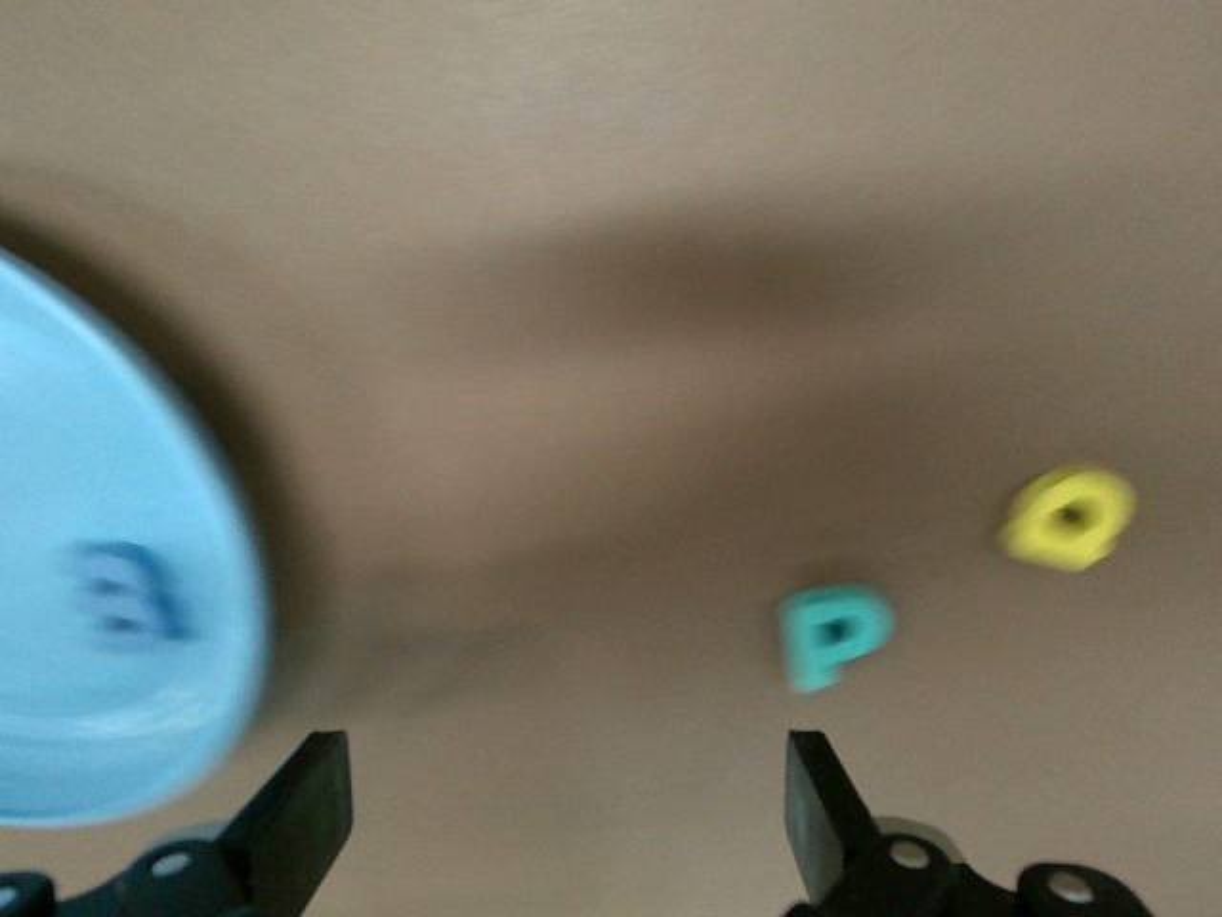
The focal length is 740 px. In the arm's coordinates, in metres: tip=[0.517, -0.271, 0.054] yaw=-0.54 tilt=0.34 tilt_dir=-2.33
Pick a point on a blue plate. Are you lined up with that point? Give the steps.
Blue plate: at (134, 602)
Going straight down, the gripper lands at: (597, 589)
Error right in the image ≈ -0.142 m
Error up in the image ≈ -0.004 m
Image right, in the arm's axes = (cos(yaw), sin(yaw)) = (cos(-0.54), sin(-0.54)) = (0.858, -0.514)
Image up, in the arm's axes = (-sin(yaw), cos(yaw)) = (0.514, 0.858)
Move = error right × image right + error up × image up = -0.142 × (0.858, -0.514) + (-0.004) × (0.514, 0.858) = (-0.124, 0.070) m
New position = tip + move = (0.517, -0.271) + (-0.124, 0.070) = (0.393, -0.201) m
Distance to move = √((-0.124)² + 0.070²) = 0.142 m
Lined up (within 0.02 m)? 0.142 ≥ 0.02, so no
